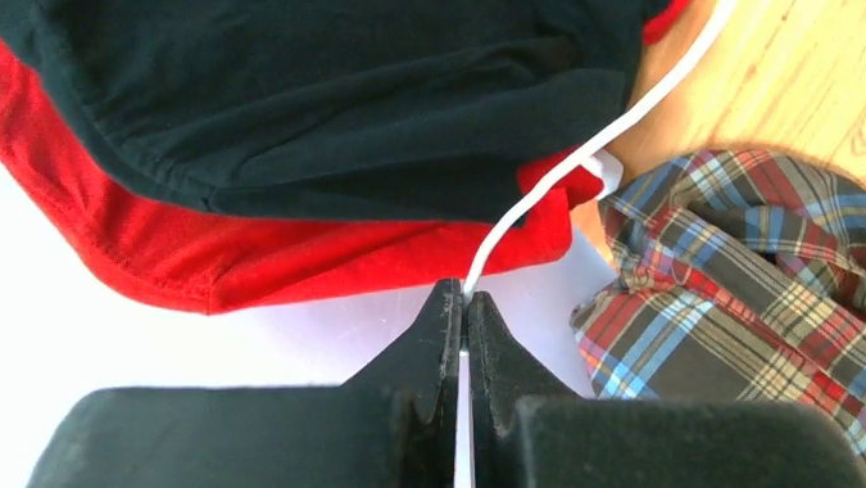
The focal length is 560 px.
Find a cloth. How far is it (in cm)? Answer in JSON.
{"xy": [305, 64], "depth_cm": 29.0}
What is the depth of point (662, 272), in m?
0.347
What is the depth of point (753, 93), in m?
0.365
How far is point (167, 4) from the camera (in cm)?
27.0
